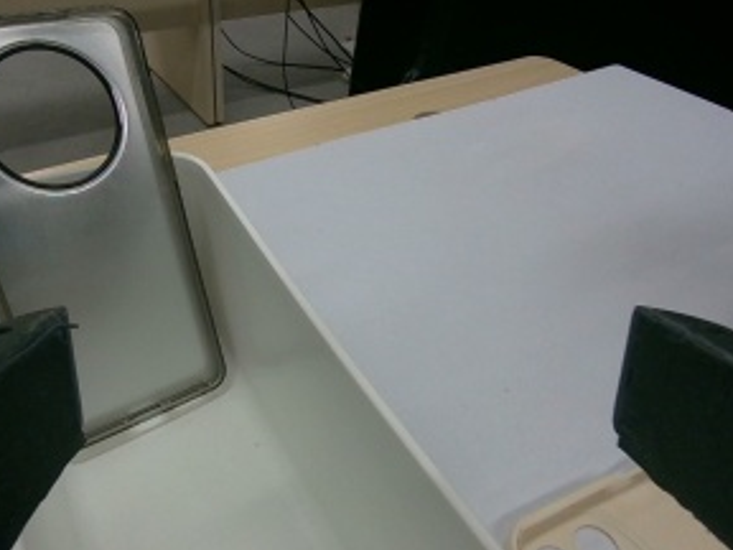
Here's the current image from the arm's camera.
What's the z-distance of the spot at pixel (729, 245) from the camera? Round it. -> Roughly 40 cm
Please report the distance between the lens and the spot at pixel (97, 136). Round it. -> Roughly 168 cm
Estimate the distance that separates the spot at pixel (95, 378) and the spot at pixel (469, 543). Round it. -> Roughly 16 cm
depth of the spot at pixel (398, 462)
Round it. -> Roughly 14 cm
